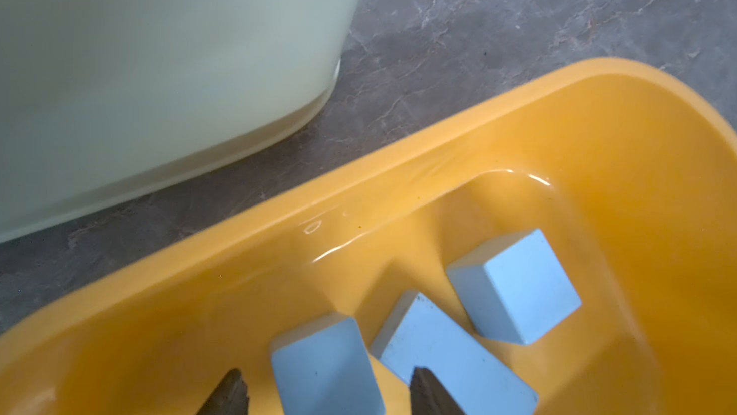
**If the oblong brick near <453, 371> were pulled directly toward the light-blue cube near <325, 394>, would it move to the right or left in the image?**
Left

**If the gripper were directly over the light-blue cube near <325, 394> but should be over the oblong brick near <453, 371>, which way should it shift to correct the error, right or left?**
Right

